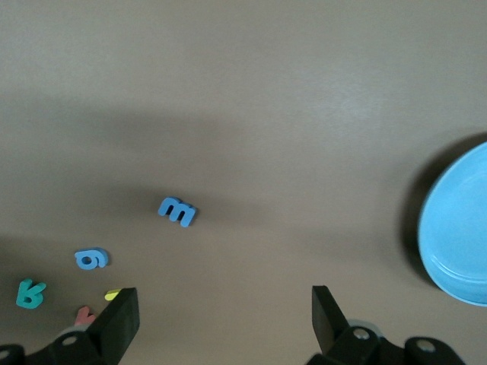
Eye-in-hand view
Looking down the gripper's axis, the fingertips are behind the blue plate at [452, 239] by 166 millimetres.
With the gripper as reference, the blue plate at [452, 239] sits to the right.
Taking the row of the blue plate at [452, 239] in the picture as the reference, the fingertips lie below it.
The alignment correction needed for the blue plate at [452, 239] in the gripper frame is 249 millimetres to the right and 23 millimetres down.
